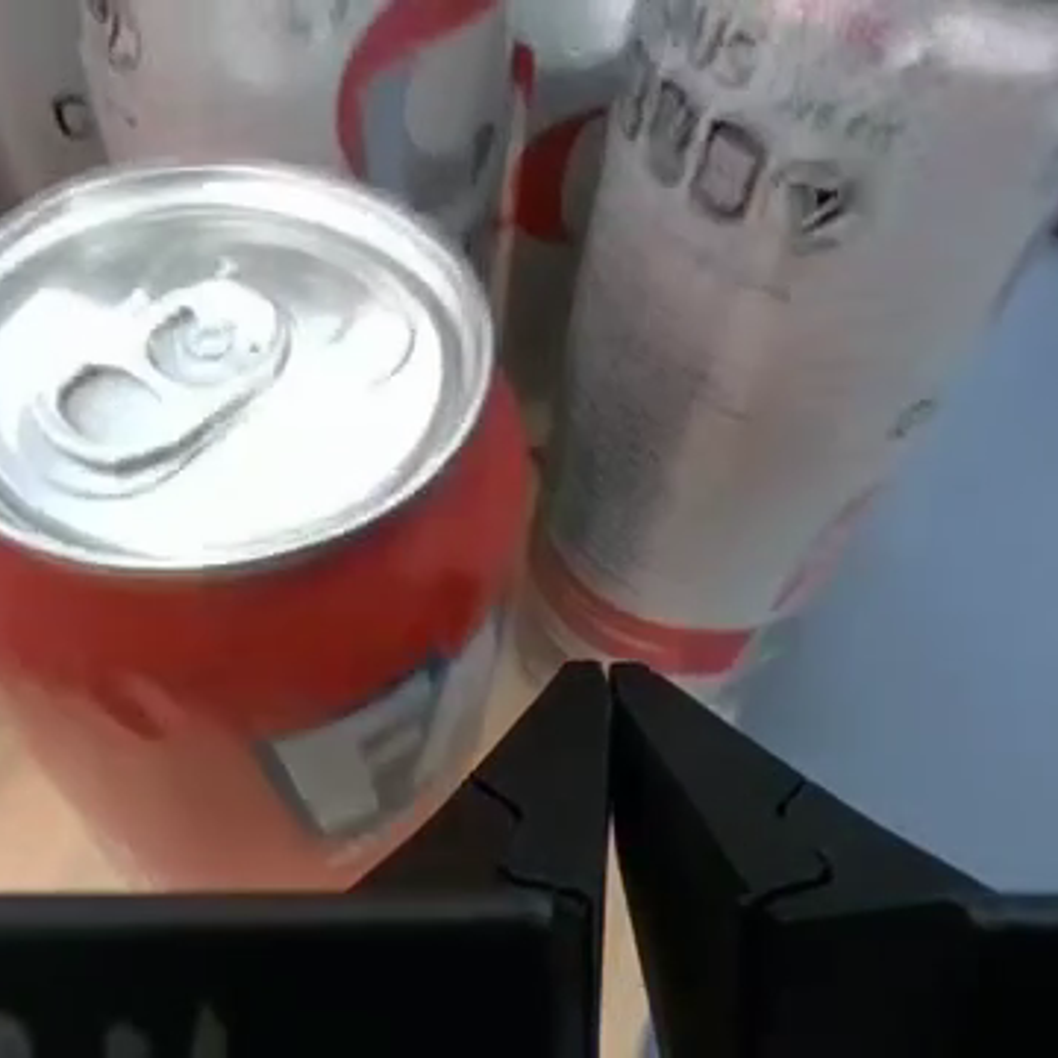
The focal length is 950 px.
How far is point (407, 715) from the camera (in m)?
0.10
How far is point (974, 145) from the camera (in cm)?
10.5
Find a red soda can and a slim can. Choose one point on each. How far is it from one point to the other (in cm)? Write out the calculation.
Red soda can: pixel (204, 409), depth ≈ 8.9 cm
Slim can: pixel (342, 86), depth ≈ 12.1 cm
Gap in the image plane ≈ 4.6 cm
Depth gap = 12.1 - 8.9 = 3.2 cm
Distance = √(gap in the image plane² + depth gap²) = √(4.6² + 3.2²) = 5.6 cm
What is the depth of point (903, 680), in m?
0.28
